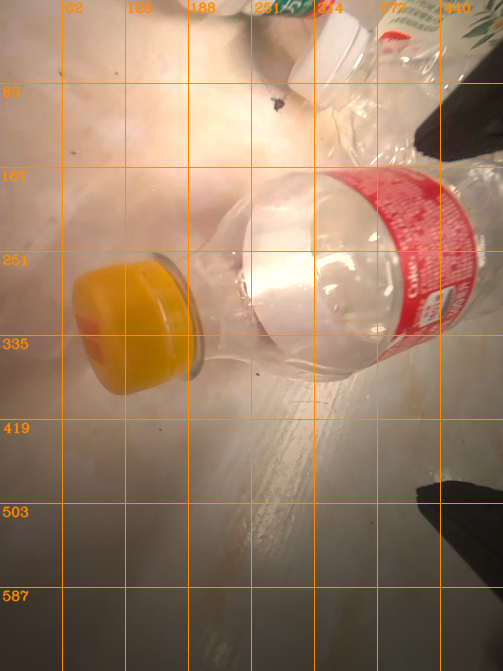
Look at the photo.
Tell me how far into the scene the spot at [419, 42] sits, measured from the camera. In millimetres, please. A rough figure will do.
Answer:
198 mm
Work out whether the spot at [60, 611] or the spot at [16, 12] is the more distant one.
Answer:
the spot at [16, 12]
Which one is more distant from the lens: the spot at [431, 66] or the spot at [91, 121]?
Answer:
the spot at [431, 66]
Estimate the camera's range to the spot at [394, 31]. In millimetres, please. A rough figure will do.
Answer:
185 mm
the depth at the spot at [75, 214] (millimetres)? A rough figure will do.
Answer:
118 mm
